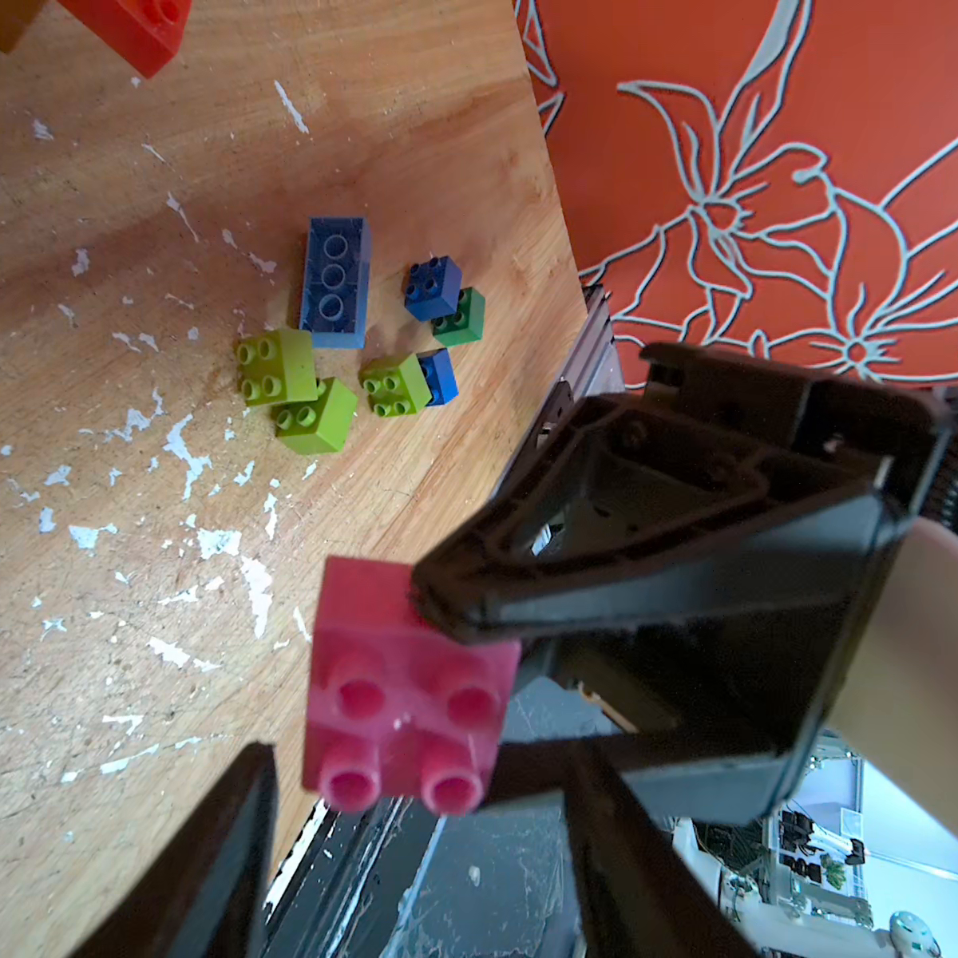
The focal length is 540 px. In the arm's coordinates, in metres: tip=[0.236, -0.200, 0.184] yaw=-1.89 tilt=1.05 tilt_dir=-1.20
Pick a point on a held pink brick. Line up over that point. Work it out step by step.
Held pink brick: pixel (404, 663)
Going straight down, the gripper lands at: (417, 767)
Gap right in the image ≈ -0.008 m
Gap up in the image ≈ 0.018 m
Image right, in the arm's axes = (cos(yaw), sin(yaw)) = (cos(-1.89), sin(-1.89)) = (-0.314, -0.949)
Image up, in the arm's axes = (-sin(yaw), cos(yaw)) = (0.949, -0.314)
Move = gap right · image right + gap up · image up = -0.008 · (-0.314, -0.949) + 0.018 · (0.949, -0.314) = (0.020, 0.002) m
Goal = tip + move = (0.236, -0.200) + (0.020, 0.002) = (0.256, -0.198) m
Length of the move = √(0.020² + 0.002²) = 0.02010 m
Lined up before the move (within 0.02 m)? 0.02010 ≥ 0.02, so no
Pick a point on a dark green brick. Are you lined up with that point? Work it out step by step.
Dark green brick: pixel (461, 316)
Going straight down, the gripper lands at: (417, 767)
Gap right in the image ≈ 0.238 m
Gap up in the image ≈ 0.183 m
Image right, in the arm's axes = (cos(yaw), sin(yaw)) = (cos(-1.89), sin(-1.89)) = (-0.314, -0.949)
Image up, in the arm's axes = (-sin(yaw), cos(yaw)) = (0.949, -0.314)
Move = gap right · image right + gap up · image up = 0.238 · (-0.314, -0.949) + 0.183 · (0.949, -0.314) = (0.099, -0.283) m
Goal = tip + move = (0.236, -0.200) + (0.099, -0.283) = (0.335, -0.483) m
Length of the move = √(0.099² + (-0.283)²) = 0.300 m
Lined up (within 0.02 m)? 0.300 ≥ 0.02, so no
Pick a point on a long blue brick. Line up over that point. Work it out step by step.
Long blue brick: pixel (334, 283)
Going straight down, the gripper lands at: (417, 767)
Gap right in the image ≈ 0.121 m, ignoring height (the point only appears left of the landing spot because of the viewpoint)
Gap up in the image ≈ 0.166 m
Image right, in the arm's axes = (cos(yaw), sin(yaw)) = (cos(-1.89), sin(-1.89)) = (-0.314, -0.949)
Image up, in the arm's axes = (-sin(yaw), cos(yaw)) = (0.949, -0.314)
Move = gap right · image right + gap up · image up = 0.121 · (-0.314, -0.949) + 0.166 · (0.949, -0.314) = (0.120, -0.167) m
Goal = tip + move = (0.236, -0.200) + (0.120, -0.167) = (0.356, -0.367) m
Length of the move = √(0.120² + (-0.167)²) = 0.206 m
Lined up before the move (within 0.02 m)? 0.206 ≥ 0.02, so no
